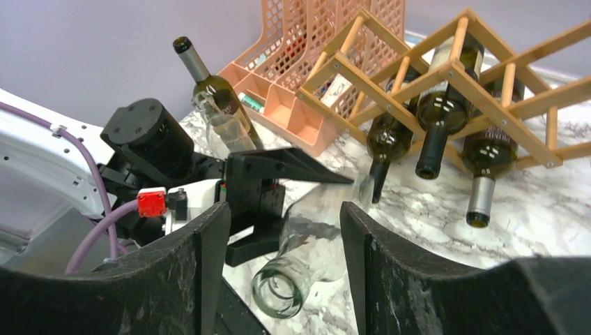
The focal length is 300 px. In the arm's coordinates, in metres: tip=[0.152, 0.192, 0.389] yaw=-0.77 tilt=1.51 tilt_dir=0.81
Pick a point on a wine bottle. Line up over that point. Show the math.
Wine bottle: pixel (444, 107)
Going straight down, the gripper lands at: (316, 261)
Offset right in the picture ~ 0.166 m
Offset up in the picture ~ 0.242 m
Picture right, in the arm's axes = (cos(yaw), sin(yaw)) = (cos(-0.77), sin(-0.77)) = (0.718, -0.696)
Picture up, in the arm's axes = (-sin(yaw), cos(yaw)) = (0.696, 0.718)
Move = offset right * picture right + offset up * picture up = 0.166 * (0.718, -0.696) + 0.242 * (0.696, 0.718) = (0.288, 0.058) m
Goal = tip + move = (0.152, 0.192) + (0.288, 0.058) = (0.440, 0.250) m
Length of the move = sqrt(0.288**2 + 0.058**2) = 0.294 m
Lined up already (within 0.02 m)? 0.294 >= 0.02, so no
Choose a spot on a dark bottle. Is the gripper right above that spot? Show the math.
Dark bottle: pixel (388, 135)
Going straight down, the gripper lands at: (316, 261)
Offset right in the picture ~ 0.094 m
Offset up in the picture ~ 0.265 m
Picture right, in the arm's axes = (cos(yaw), sin(yaw)) = (cos(-0.77), sin(-0.77)) = (0.718, -0.696)
Picture up, in the arm's axes = (-sin(yaw), cos(yaw)) = (0.696, 0.718)
Move = offset right * picture right + offset up * picture up = 0.094 * (0.718, -0.696) + 0.265 * (0.696, 0.718) = (0.252, 0.125) m
Goal = tip + move = (0.152, 0.192) + (0.252, 0.125) = (0.404, 0.317) m
Length of the move = sqrt(0.252**2 + 0.125**2) = 0.281 m
Lined up (within 0.02 m)? 0.281 >= 0.02, so no
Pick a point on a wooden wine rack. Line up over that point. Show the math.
Wooden wine rack: pixel (503, 113)
Going straight down, the gripper lands at: (316, 261)
Offset right in the picture ~ 0.230 m
Offset up in the picture ~ 0.214 m
Picture right, in the arm's axes = (cos(yaw), sin(yaw)) = (cos(-0.77), sin(-0.77)) = (0.718, -0.696)
Picture up, in the arm's axes = (-sin(yaw), cos(yaw)) = (0.696, 0.718)
Move = offset right * picture right + offset up * picture up = 0.230 * (0.718, -0.696) + 0.214 * (0.696, 0.718) = (0.314, -0.006) m
Goal = tip + move = (0.152, 0.192) + (0.314, -0.006) = (0.466, 0.186) m
Length of the move = sqrt(0.314**2 + (-0.006)**2) = 0.314 m
Lined up already (within 0.02 m)? 0.314 >= 0.02, so no
